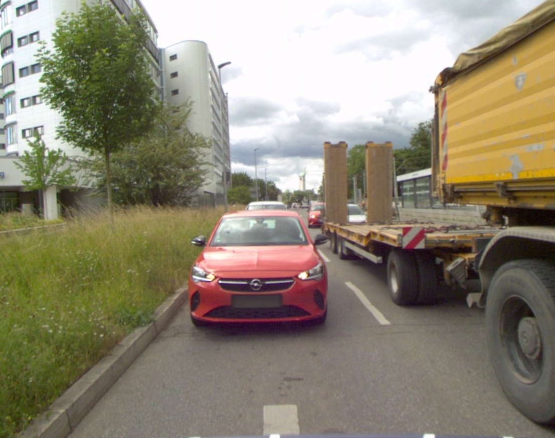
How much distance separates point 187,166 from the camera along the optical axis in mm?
19974

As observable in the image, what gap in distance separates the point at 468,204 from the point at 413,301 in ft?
9.77

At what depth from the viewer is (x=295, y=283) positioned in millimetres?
5184

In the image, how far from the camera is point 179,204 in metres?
23.0

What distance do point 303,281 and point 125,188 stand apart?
17.1 meters

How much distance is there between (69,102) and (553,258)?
39.1 feet

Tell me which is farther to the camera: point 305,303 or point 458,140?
point 305,303

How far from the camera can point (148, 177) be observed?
65.4 ft

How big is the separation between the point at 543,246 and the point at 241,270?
10.2 ft

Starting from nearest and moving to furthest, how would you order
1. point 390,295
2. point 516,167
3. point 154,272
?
point 516,167 < point 390,295 < point 154,272

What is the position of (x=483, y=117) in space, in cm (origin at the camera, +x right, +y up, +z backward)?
(150, 74, -330)

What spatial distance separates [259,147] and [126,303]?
171 ft

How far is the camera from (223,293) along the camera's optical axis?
16.6 ft

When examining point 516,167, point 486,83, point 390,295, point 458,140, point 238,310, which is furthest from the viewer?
point 390,295

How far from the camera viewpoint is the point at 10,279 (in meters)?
6.93

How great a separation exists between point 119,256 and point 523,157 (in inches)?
258

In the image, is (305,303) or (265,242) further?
(265,242)

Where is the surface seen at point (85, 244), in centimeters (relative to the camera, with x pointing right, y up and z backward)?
(-327, -43, -779)

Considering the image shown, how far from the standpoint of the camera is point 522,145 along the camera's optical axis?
2.79 m

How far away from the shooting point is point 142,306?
5942 millimetres

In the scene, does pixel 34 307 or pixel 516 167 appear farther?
pixel 34 307

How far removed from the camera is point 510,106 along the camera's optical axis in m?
2.90

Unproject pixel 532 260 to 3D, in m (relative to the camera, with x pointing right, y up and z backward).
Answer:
(1.58, -0.25, -2.85)
